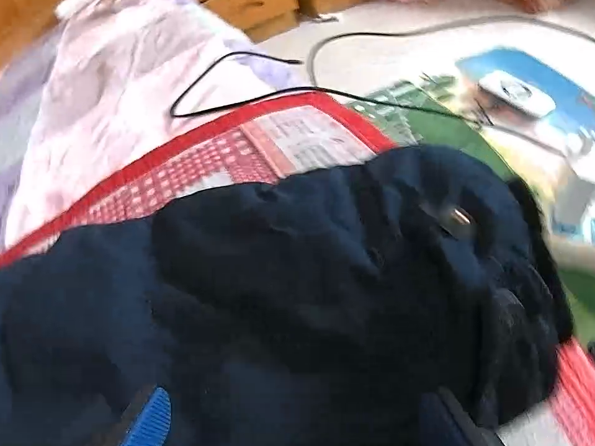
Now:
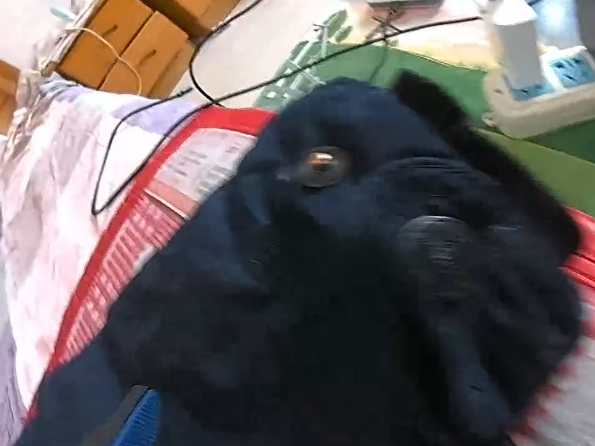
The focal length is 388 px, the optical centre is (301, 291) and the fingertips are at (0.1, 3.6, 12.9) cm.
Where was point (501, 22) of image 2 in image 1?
[578, 172]
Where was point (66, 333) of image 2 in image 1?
[92, 200]
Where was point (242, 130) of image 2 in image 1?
[355, 133]
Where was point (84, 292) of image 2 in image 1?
[133, 175]
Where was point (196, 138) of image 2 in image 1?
[306, 112]
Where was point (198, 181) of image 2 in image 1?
[298, 147]
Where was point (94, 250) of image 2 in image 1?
[160, 145]
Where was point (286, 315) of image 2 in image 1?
[389, 306]
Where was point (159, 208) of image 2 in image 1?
[249, 147]
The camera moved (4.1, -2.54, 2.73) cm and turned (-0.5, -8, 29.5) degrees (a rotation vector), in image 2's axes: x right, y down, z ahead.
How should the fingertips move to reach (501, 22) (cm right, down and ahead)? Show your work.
Same point in image 1: (578, 172)
Lens distortion: significant, but it mostly cancels in the depth
Corrected for the turn = (578, 172) rotated by (0.5, 8, -29.5) degrees = (557, 7)
Disparity in x = 557 - 501 = 56 px
Pixels from centre = 557 - 301 = 256 px
Depth = (focal length * move right - pixels from centre * move ahead) / disparity = (388 * 4.1 - 256 * 2.73) / 56 = (1590.8 - 698.88) / 56 = 891.92 / 56 = 15.9 cm
Right of the camera ~ 11.5 cm
Down from the camera ~ -15.5 cm
From the fingertips = (right, down, depth) - fingertips = (11.5, -15.5, 15.9) - (0.1, 3.6, 12.9) = (11.4, -19.1, 3.0) cm
Would the fingertips close on that exact spot? no
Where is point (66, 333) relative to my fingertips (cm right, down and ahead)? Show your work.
Same point in image 1: (92, 200)
Lens distortion: too large to triangulate
Depth by eye ~ 25.1 cm
Right of the camera ~ -17.7 cm
Down from the camera ~ 3.1 cm
From the fingertips = (right, down, depth) - fingertips = (-17.7, 3.1, 25.1) - (0.1, 3.6, 12.9) = (-17.8, -0.5, 12.2) cm
Would the fingertips close on that exact spot? no
